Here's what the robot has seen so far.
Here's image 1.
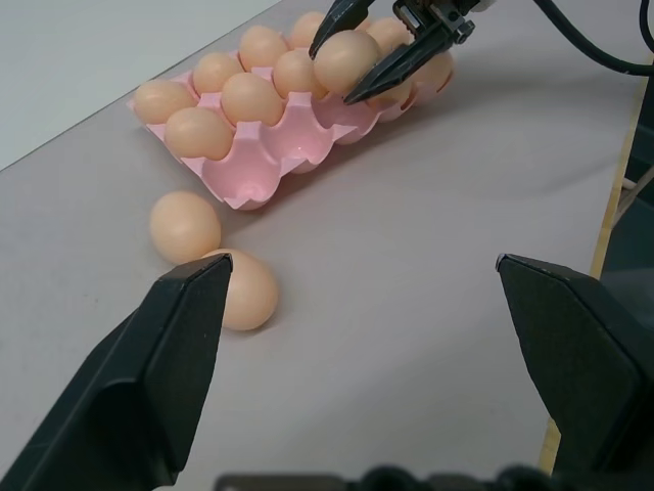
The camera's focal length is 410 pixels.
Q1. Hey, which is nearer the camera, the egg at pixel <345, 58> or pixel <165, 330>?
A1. pixel <165, 330>

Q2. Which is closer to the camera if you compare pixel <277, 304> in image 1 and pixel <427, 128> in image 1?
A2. pixel <277, 304> in image 1

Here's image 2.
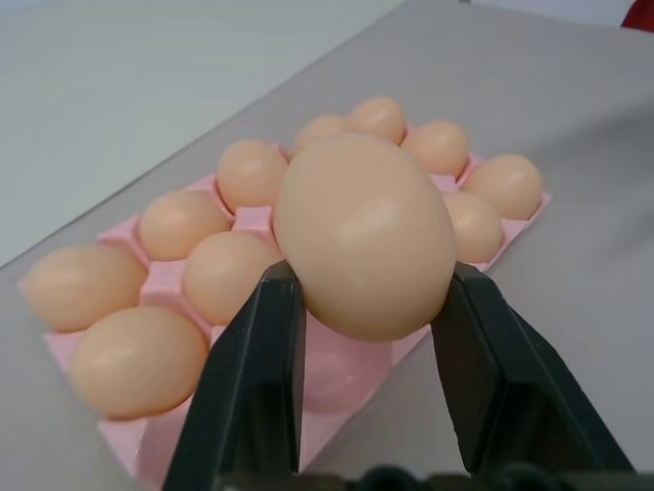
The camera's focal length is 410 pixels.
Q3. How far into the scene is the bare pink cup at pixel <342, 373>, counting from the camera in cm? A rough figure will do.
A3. 14

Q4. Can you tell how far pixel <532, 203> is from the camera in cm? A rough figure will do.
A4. 20

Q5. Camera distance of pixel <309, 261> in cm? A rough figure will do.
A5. 8

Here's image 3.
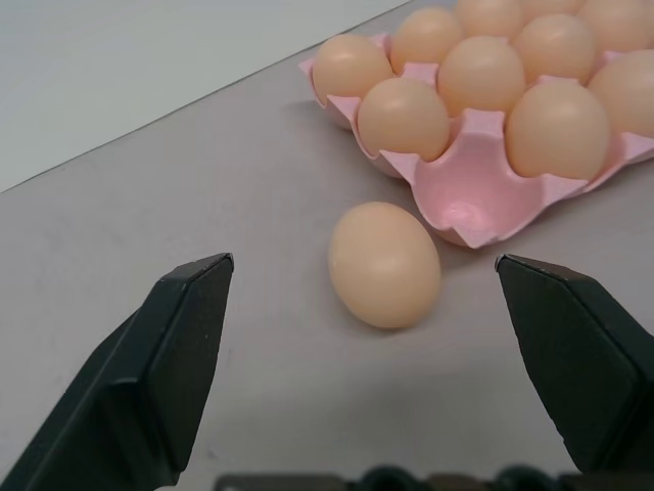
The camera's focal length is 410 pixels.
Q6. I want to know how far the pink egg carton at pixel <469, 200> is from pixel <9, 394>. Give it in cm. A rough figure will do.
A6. 19

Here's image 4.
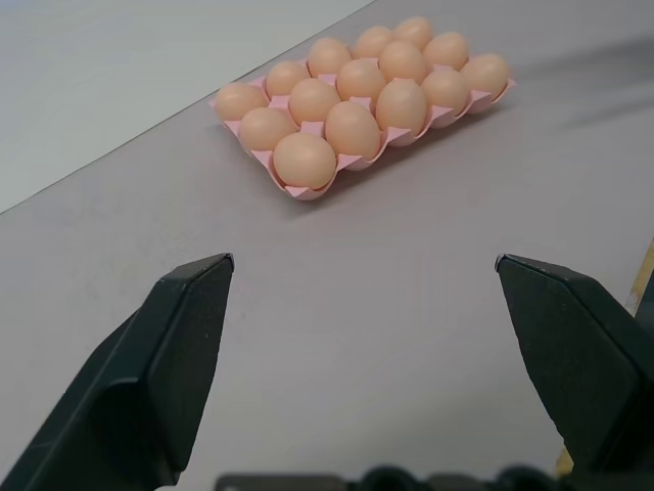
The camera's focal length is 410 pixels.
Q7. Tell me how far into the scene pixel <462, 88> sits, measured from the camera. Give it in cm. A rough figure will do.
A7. 32

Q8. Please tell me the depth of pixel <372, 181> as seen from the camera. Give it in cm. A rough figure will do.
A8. 30

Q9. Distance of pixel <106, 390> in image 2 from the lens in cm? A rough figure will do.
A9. 13

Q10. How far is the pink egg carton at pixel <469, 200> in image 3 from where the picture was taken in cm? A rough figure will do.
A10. 18

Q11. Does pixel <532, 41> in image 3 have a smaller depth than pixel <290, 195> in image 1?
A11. Yes.

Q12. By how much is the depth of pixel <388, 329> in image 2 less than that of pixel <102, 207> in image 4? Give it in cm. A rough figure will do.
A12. 22

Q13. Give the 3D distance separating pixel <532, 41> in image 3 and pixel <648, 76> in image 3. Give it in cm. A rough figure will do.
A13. 5

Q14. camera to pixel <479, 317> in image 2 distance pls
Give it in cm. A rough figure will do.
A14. 7

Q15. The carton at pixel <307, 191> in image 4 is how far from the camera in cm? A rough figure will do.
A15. 28

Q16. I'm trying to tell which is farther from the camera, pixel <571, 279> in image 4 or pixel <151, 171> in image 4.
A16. pixel <151, 171> in image 4

